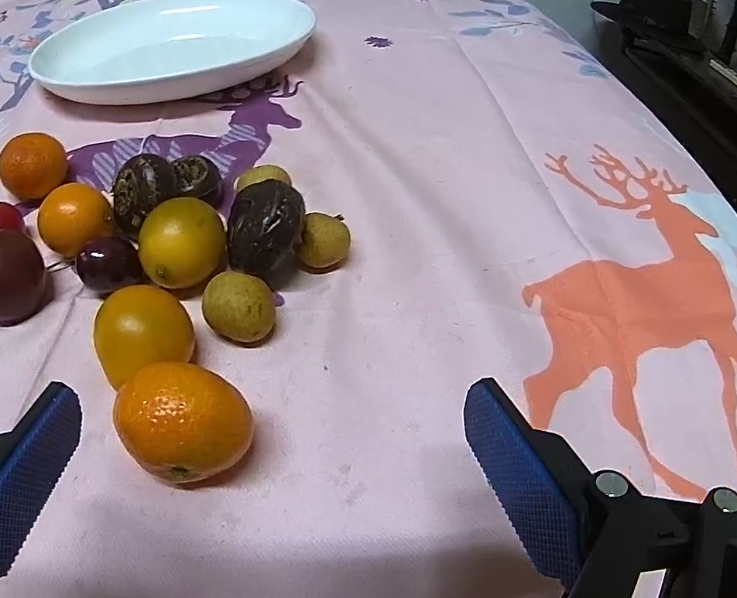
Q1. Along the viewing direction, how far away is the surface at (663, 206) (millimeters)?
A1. ~256 millimeters

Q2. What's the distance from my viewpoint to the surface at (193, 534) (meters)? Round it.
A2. ~0.13 meters

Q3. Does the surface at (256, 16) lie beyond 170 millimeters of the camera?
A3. yes

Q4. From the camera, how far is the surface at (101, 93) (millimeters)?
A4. ~259 millimeters

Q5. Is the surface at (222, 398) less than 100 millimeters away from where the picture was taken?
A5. no

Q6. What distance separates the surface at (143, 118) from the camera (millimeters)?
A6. ~285 millimeters

